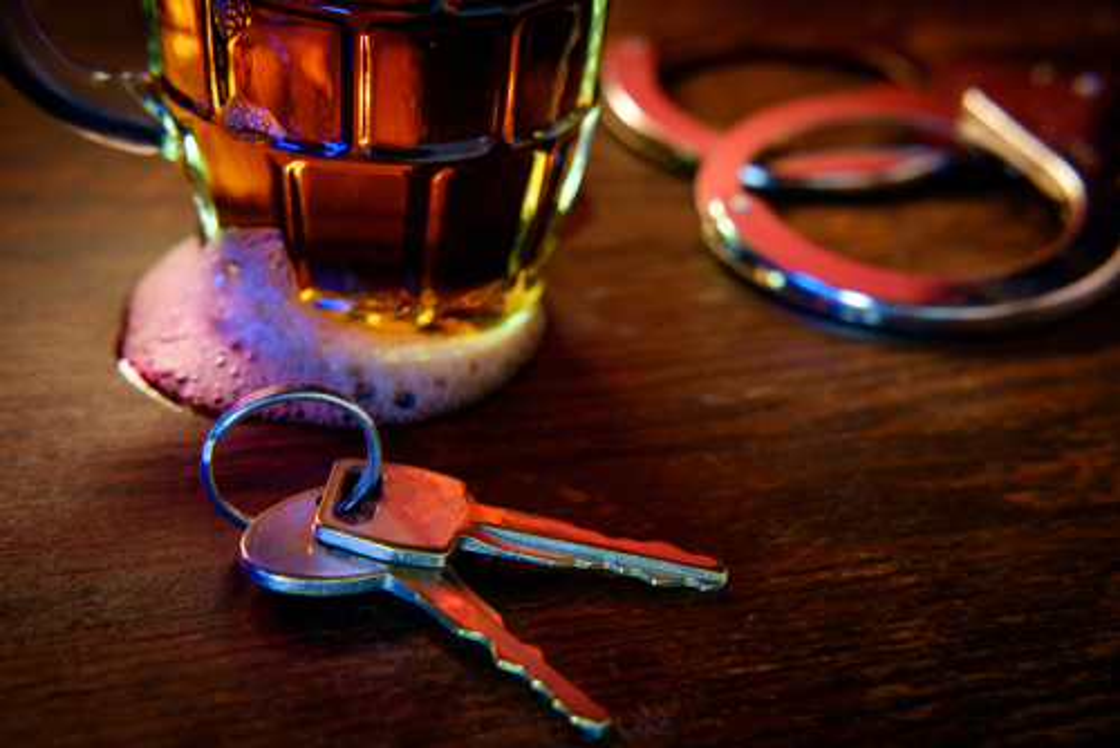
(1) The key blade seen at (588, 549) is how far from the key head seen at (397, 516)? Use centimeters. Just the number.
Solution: 2.7
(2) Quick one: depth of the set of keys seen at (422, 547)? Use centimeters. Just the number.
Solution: 18.8
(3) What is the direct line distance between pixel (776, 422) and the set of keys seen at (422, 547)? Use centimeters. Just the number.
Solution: 7.2
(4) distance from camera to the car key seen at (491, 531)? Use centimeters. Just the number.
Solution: 19.5
